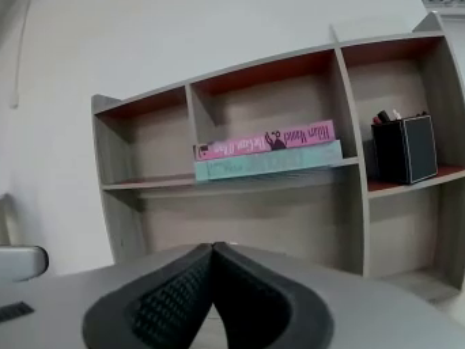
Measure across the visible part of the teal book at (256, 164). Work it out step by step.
True span ≈ 24.3 cm
Opposite edges: (196, 174), (340, 152)
Span in the image = √((340 − 196)² + (174 − 152)²) = 146 px
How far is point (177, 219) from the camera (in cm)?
58.4
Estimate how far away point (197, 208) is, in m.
0.561
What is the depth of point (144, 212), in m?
0.626
